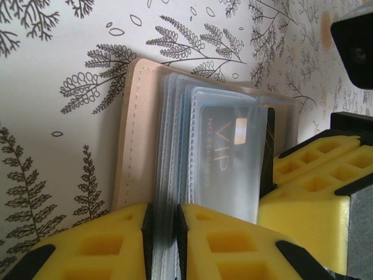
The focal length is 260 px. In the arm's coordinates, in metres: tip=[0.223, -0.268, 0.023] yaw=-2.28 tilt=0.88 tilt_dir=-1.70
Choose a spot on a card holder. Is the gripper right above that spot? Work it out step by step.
Card holder: at (125, 139)
Spot straight below the gripper: (165, 214)
Gap right in the picture: about -0.012 m
Gap up in the picture: about 0.028 m
Picture right, in the arm's axes = (cos(yaw), sin(yaw)) = (cos(-2.28), sin(-2.28)) = (-0.651, -0.759)
Picture up, in the arm's axes = (-sin(yaw), cos(yaw)) = (0.759, -0.651)
Move = gap right * picture right + gap up * picture up = -0.012 * (-0.651, -0.759) + 0.028 * (0.759, -0.651) = (0.029, -0.009) m
Target = tip + move = (0.223, -0.268) + (0.029, -0.009) = (0.252, -0.277) m
Distance to move = sqrt(0.029^2 + (-0.009)^2) = 0.030 m
Lined up (within 0.02 m)? 0.030 >= 0.02, so no
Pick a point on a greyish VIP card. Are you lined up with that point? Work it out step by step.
Greyish VIP card: at (229, 159)
Spot straight below the gripper: (165, 214)
Gap right in the picture: about 0.027 m
Gap up in the picture: about 0.018 m
Picture right, in the arm's axes = (cos(yaw), sin(yaw)) = (cos(-2.28), sin(-2.28)) = (-0.651, -0.759)
Picture up, in the arm's axes = (-sin(yaw), cos(yaw)) = (0.759, -0.651)
Move = gap right * picture right + gap up * picture up = 0.027 * (-0.651, -0.759) + 0.018 * (0.759, -0.651) = (-0.004, -0.032) m
Target = tip + move = (0.223, -0.268) + (-0.004, -0.032) = (0.219, -0.300) m
Distance to move = sqrt((-0.004)^2 + (-0.032)^2) = 0.032 m
Lined up (within 0.02 m)? 0.032 >= 0.02, so no
